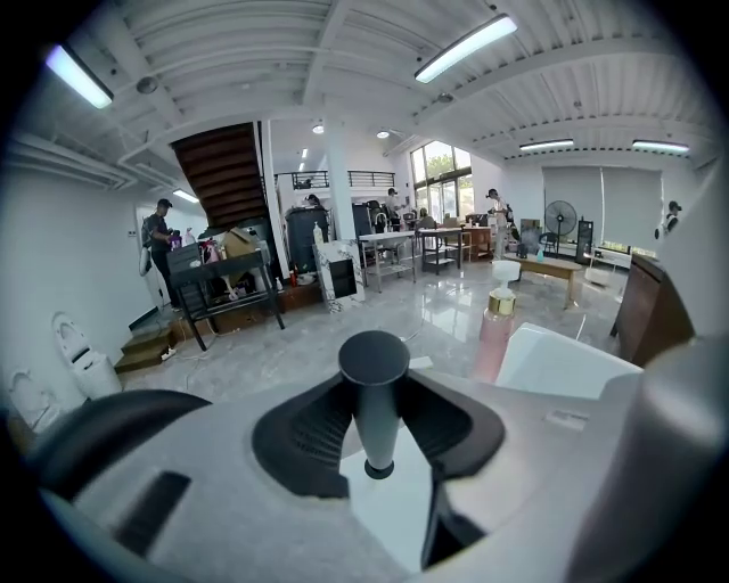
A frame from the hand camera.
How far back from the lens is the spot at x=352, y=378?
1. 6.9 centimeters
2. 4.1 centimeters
1
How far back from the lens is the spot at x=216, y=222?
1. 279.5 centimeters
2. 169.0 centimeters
1
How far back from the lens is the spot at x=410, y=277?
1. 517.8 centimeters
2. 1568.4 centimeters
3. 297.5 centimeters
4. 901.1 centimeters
3
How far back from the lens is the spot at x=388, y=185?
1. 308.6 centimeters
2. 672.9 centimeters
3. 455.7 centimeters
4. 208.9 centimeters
2
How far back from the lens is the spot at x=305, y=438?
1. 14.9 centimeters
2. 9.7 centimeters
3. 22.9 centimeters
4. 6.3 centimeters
4
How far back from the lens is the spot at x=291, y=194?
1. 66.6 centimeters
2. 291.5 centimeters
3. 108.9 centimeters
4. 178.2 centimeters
2
